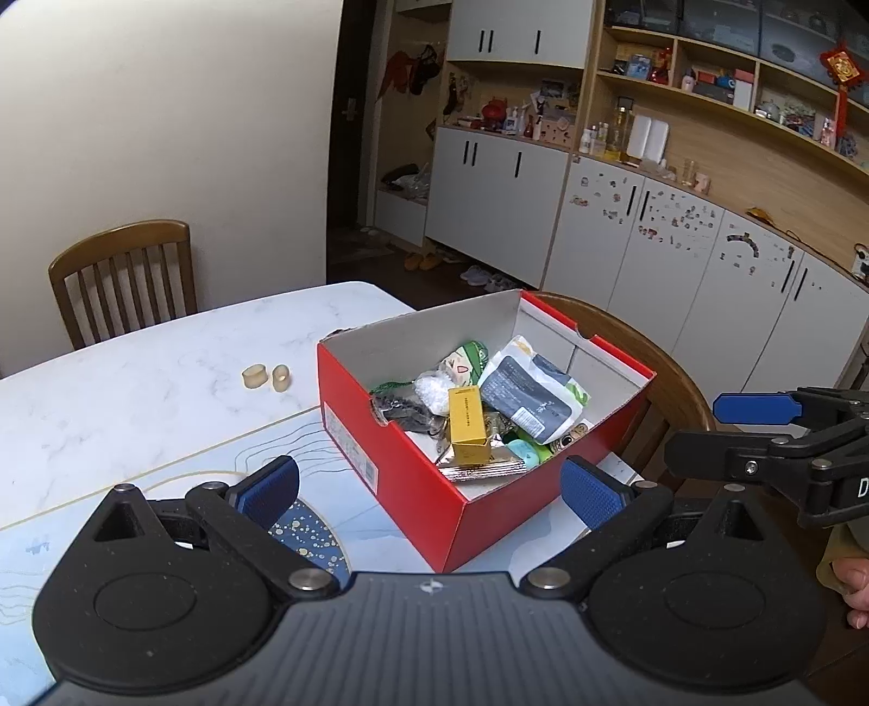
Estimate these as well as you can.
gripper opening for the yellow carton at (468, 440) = 31 mm.
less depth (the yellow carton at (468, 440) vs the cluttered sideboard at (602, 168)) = The yellow carton.
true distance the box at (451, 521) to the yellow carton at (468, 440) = 102 mm.
